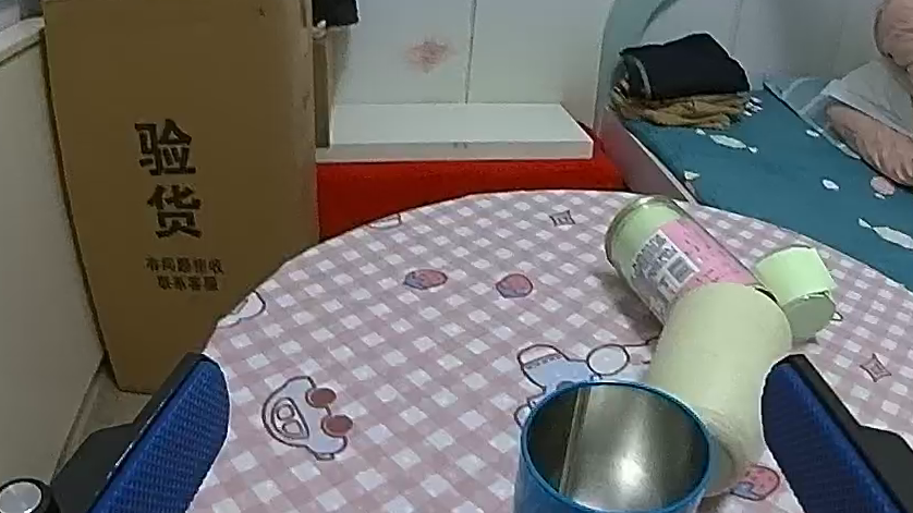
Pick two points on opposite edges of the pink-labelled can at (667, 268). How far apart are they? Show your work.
Physical size ~ 6.6 cm
Edges: (639, 297), (706, 230)
Size in the image = sqrt((706 - 639)**2 + (297 - 230)**2) = 95 px
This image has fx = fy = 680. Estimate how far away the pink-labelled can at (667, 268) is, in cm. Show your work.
Depth = focal length * physical size / size in the image = 680 * 6.6 / 95 = 47.2 cm
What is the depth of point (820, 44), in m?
2.016
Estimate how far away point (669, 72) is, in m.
1.707
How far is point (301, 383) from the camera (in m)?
0.391
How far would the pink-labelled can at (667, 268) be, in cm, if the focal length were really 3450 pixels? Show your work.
Depth = focal length * physical size / size in the image = 3450 * 6.6 / 95 = 239.7 cm
